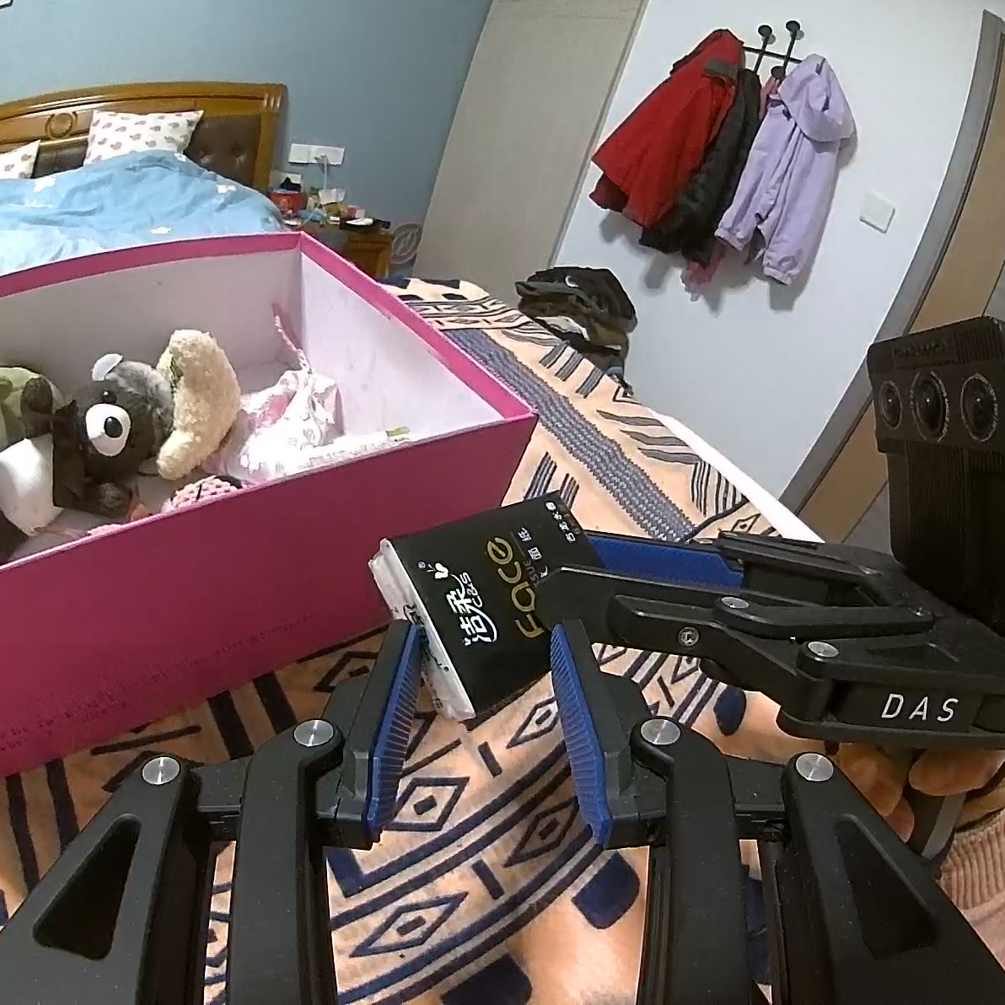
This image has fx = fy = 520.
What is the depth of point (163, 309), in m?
0.266
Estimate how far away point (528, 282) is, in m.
1.551
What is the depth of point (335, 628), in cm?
20.7
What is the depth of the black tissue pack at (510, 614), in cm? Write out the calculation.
Actual size: about 4.4 cm
Endpoints: (461, 519), (542, 676)
Size in the image = sqrt((542 - 461)^2 + (676 - 519)^2) = 177 px
Depth = focal length * actual size / size in the image = 520 * 4.4 / 177 = 12.9 cm
